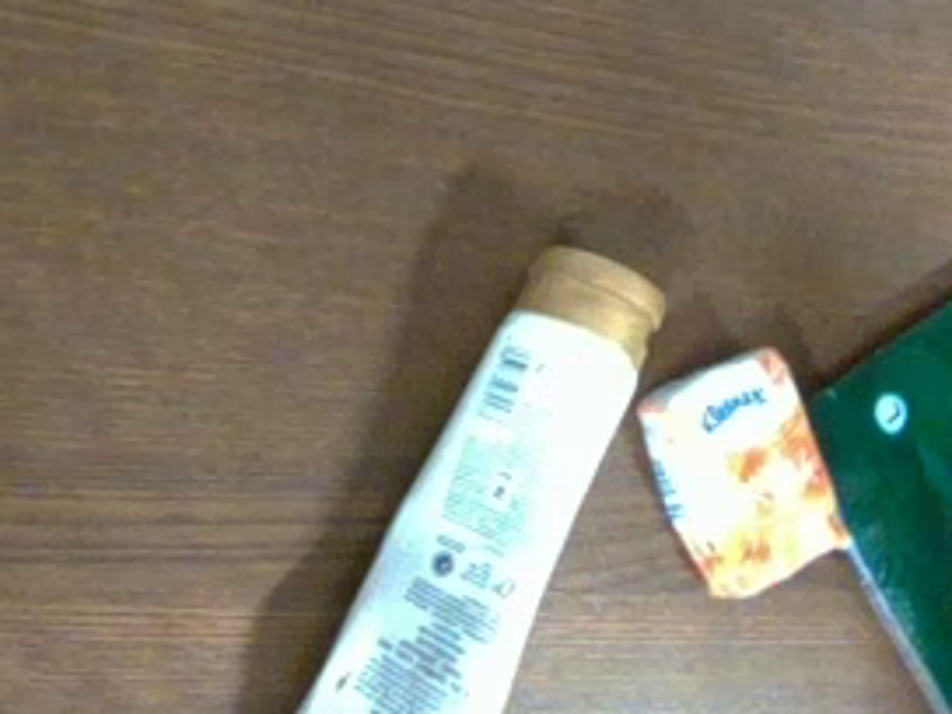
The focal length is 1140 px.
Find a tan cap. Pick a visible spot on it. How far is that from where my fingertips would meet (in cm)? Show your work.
Where the fingertips would meet: pixel (431, 614), depth ≈ 9.5 cm
Tan cap: pixel (586, 292), depth ≈ 37.1 cm
Forward = object depth - fingertip depth = 37.1 - 9.5 = 27.6 cm
Right of the fingertips ≈ 4.8 cm
Down from the fingertips ≈ -0.8 cm
Distance = √(forward² + right² + down²) = √(27.6² + 4.8² + (-0.8)²) = 28.0 cm
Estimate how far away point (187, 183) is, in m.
0.379
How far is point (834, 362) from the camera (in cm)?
44.7
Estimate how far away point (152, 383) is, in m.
0.366
